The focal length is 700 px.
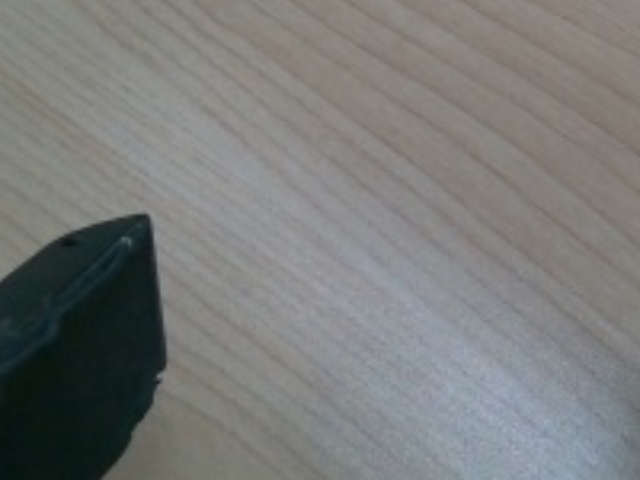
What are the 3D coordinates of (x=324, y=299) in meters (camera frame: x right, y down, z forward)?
(0.001, 0.011, 0.132)

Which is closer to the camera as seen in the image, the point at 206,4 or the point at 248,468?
the point at 248,468

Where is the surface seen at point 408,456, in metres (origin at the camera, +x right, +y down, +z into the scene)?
(0.015, 0.036, 0.117)

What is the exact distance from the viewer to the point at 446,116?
0.492 ft

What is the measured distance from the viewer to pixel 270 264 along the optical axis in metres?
0.137

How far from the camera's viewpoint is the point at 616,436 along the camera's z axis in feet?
0.377

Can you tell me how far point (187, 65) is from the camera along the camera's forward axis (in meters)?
0.162

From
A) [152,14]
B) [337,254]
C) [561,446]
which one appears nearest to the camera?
[561,446]

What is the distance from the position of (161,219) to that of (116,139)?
0.077 feet

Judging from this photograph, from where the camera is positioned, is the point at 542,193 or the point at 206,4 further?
the point at 206,4

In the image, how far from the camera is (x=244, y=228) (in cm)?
14.1

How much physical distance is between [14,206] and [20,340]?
8.9cm

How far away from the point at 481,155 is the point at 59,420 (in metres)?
0.100

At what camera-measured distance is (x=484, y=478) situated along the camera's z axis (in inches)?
4.50

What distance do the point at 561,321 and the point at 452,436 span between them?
30mm

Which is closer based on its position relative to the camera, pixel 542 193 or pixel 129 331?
pixel 129 331

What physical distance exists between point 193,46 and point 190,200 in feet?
0.139

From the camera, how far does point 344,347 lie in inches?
5.00

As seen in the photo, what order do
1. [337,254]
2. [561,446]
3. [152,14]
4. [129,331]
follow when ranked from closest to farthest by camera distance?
[129,331] < [561,446] < [337,254] < [152,14]

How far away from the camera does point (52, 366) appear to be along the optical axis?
0.229ft

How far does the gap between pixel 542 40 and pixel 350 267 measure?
0.075m

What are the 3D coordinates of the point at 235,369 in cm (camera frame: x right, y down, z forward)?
(-1.4, 2.3, 12.7)

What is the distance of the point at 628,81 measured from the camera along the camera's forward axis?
15.1cm
